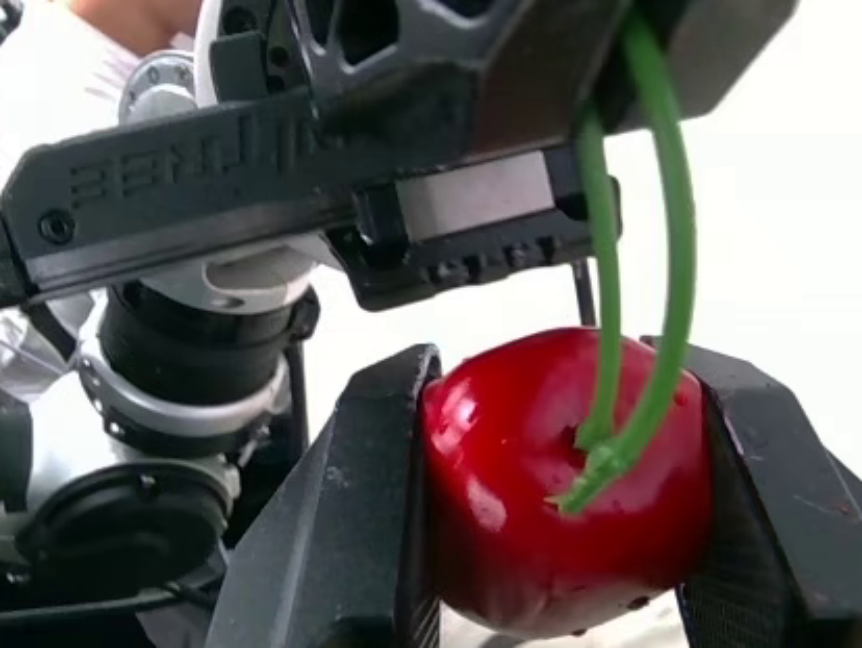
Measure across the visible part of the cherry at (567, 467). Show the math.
Actual size ≈ 2.8 cm
Endpoints: (559, 328), (578, 631)
Apparent size = √((578 - 559)² + (631 - 328)²) = 304 px
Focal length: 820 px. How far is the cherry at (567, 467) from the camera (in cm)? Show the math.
Depth = focal length · actual size / apparent size = 820 · 2.8 / 304 = 7.6 cm
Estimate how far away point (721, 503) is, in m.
0.070
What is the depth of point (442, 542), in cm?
7.2
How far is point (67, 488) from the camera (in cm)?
26.2
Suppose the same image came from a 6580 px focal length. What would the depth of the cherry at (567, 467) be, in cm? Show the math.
Depth = focal length · actual size / apparent size = 6580 · 2.8 / 304 = 60.6 cm
